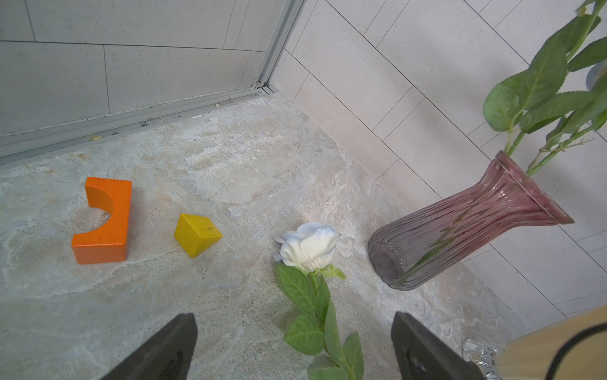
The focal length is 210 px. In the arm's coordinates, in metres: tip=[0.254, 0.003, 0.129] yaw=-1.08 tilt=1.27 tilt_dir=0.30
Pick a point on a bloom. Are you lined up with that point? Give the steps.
Bloom: at (308, 244)
Where the gripper would land if it went straight down: (216, 359)
Offset right in the image ≈ 0.070 m
Offset up in the image ≈ 0.102 m
Image right, in the arm's axes = (cos(yaw), sin(yaw)) = (cos(-1.08), sin(-1.08)) = (0.471, -0.882)
Image up, in the arm's axes = (-sin(yaw), cos(yaw)) = (0.882, 0.471)
Move = offset right × image right + offset up × image up = 0.070 × (0.471, -0.882) + 0.102 × (0.882, 0.471) = (0.123, -0.014) m
New position = tip + move = (0.254, 0.003) + (0.123, -0.014) = (0.377, -0.011) m
Distance to move = √(0.123² + (-0.014)²) = 0.124 m
Lined up (within 0.02 m)? 0.124 ≥ 0.02, so no
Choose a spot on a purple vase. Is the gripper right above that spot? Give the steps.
Purple vase: at (424, 242)
Where the gripper would land if it went straight down: (216, 359)
Offset right in the image ≈ 0.238 m
Offset up in the image ≈ 0.133 m
Image right, in the arm's axes = (cos(yaw), sin(yaw)) = (cos(-1.08), sin(-1.08)) = (0.471, -0.882)
Image up, in the arm's axes = (-sin(yaw), cos(yaw)) = (0.882, 0.471)
Move = offset right × image right + offset up × image up = 0.238 × (0.471, -0.882) + 0.133 × (0.882, 0.471) = (0.229, -0.147) m
New position = tip + move = (0.254, 0.003) + (0.229, -0.147) = (0.483, -0.144) m
Distance to move = √(0.229² + (-0.147)²) = 0.272 m
Lined up (within 0.02 m)? 0.272 ≥ 0.02, so no
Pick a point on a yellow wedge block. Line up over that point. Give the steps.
Yellow wedge block: at (197, 232)
Where the gripper would land if it went straight down: (216, 359)
Offset right in the image ≈ -0.047 m
Offset up in the image ≈ 0.076 m
Image right, in the arm's axes = (cos(yaw), sin(yaw)) = (cos(-1.08), sin(-1.08)) = (0.471, -0.882)
Image up, in the arm's axes = (-sin(yaw), cos(yaw)) = (0.882, 0.471)
Move = offset right × image right + offset up × image up = -0.047 × (0.471, -0.882) + 0.076 × (0.882, 0.471) = (0.045, 0.077) m
New position = tip + move = (0.254, 0.003) + (0.045, 0.077) = (0.299, 0.080) m
Distance to move = √(0.045² + 0.077²) = 0.089 m
Lined up before moving (within 0.02 m)? 0.089 ≥ 0.02, so no
